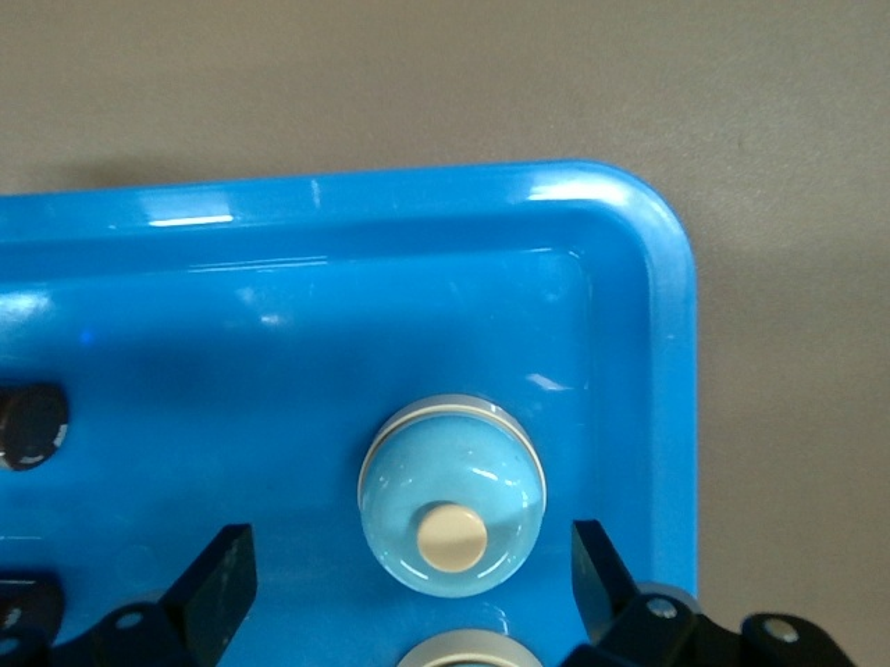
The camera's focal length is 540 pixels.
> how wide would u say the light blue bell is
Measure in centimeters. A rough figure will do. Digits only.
6
